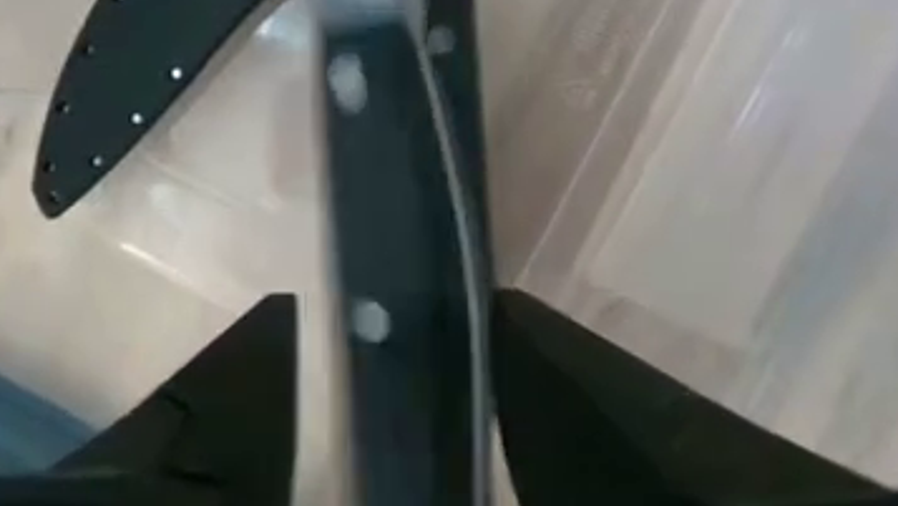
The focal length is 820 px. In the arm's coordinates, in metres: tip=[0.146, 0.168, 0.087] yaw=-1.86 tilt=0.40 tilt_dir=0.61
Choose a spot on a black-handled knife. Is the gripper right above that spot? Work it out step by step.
Black-handled knife: at (378, 207)
Where the gripper would land: (407, 330)
Offset right in the image ~ -0.003 m
Offset up in the image ~ 0.017 m
Image right, in the arm's axes = (cos(yaw), sin(yaw)) = (cos(-1.86), sin(-1.86)) = (-0.285, -0.958)
Image up, in the arm's axes = (-sin(yaw), cos(yaw)) = (0.958, -0.285)
Move = offset right * image right + offset up * image up = -0.003 * (-0.285, -0.958) + 0.017 * (0.958, -0.285) = (0.017, -0.002) m
New position = tip + move = (0.146, 0.168) + (0.017, -0.002) = (0.163, 0.166) m
Distance to move = sqrt(0.017**2 + (-0.002)**2) = 0.017 m
Lined up (within 0.02 m)? 0.017 < 0.02, so yes
